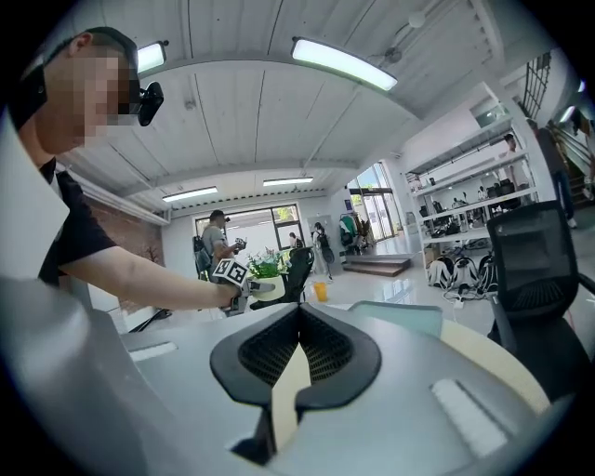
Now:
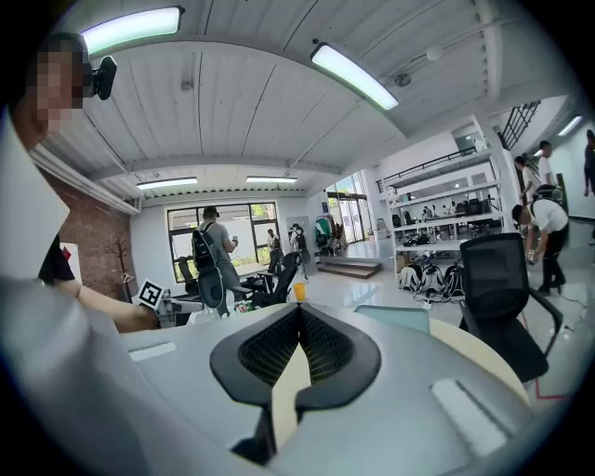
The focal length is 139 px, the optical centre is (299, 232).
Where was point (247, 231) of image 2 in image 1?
[272, 235]
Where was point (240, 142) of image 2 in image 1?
[251, 149]
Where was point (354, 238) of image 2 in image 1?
[383, 235]
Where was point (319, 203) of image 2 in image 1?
[341, 200]
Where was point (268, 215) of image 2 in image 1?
[292, 217]
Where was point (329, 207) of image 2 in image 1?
[353, 204]
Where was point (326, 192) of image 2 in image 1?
[348, 189]
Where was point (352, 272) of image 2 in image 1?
[379, 270]
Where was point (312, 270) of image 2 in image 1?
[338, 270]
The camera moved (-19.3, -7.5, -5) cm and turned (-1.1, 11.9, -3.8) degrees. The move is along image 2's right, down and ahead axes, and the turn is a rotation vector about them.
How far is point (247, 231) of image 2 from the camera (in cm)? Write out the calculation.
Same point in image 1: (272, 235)
Lens distortion: small
Corrected for the turn = (272, 235) rotated by (1.1, -11.9, 3.8) degrees = (240, 230)
Shift in x = 240 - 247 = -7 px, too small to triangulate
Estimated depth: about 443.5 cm
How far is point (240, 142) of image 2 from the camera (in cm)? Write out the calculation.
Same point in image 1: (251, 149)
Lens distortion: too large to triangulate
Estimated depth: about 200.4 cm
